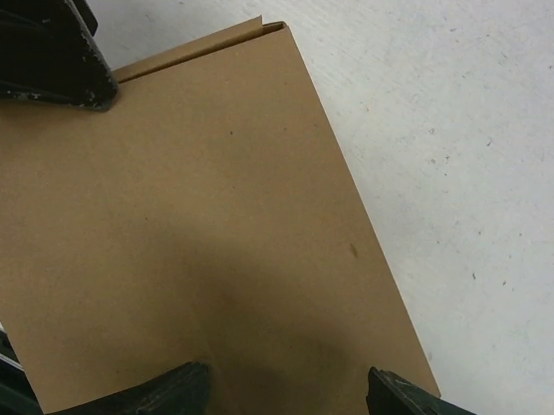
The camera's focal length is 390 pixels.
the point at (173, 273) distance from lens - 15 cm
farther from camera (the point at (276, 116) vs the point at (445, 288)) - the point at (445, 288)
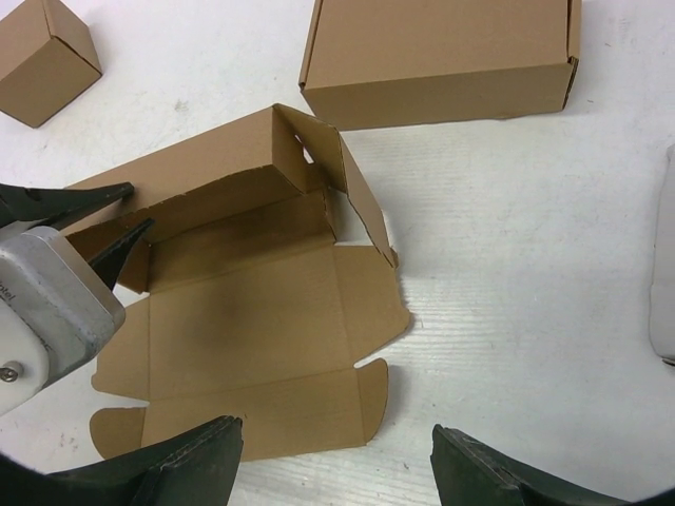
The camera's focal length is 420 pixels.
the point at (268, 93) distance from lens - 37 cm
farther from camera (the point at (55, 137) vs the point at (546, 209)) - the point at (55, 137)
